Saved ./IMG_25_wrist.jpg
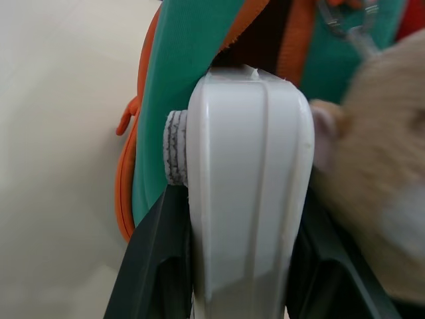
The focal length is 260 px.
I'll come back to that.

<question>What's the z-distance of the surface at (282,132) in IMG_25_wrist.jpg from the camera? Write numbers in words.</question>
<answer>Two inches</answer>
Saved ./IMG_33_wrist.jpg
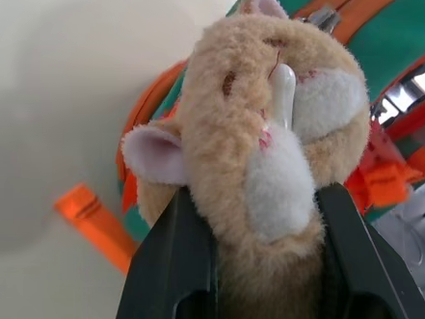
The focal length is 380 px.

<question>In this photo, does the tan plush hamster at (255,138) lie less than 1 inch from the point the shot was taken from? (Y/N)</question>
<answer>N</answer>
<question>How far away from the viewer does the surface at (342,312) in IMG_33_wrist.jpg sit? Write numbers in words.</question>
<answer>Two inches</answer>
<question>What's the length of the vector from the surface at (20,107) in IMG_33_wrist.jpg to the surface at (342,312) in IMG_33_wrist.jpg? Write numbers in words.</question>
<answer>Eight inches</answer>
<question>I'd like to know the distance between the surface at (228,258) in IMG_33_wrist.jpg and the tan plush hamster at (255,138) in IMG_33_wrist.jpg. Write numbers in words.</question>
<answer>One inch</answer>
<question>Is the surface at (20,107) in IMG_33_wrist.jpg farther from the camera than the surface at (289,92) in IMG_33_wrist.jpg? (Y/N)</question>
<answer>Y</answer>
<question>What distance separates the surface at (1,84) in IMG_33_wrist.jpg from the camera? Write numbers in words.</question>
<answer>Nine inches</answer>
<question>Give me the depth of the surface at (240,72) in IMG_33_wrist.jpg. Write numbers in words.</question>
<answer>Three inches</answer>
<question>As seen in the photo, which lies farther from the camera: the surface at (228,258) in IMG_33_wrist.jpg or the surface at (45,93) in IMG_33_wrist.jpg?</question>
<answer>The surface at (45,93) in IMG_33_wrist.jpg</answer>
